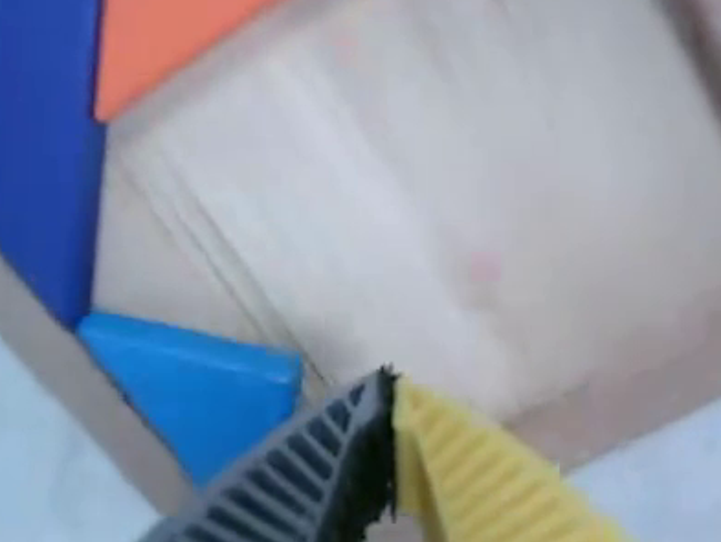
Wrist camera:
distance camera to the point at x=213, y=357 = 14 centimetres.
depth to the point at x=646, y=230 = 13 centimetres.
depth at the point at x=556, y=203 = 13 centimetres.
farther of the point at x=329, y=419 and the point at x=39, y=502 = The point at x=39, y=502.
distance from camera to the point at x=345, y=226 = 13 centimetres.
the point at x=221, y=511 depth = 10 centimetres.
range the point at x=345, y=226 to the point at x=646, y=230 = 5 centimetres.
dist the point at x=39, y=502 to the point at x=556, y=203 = 11 centimetres.
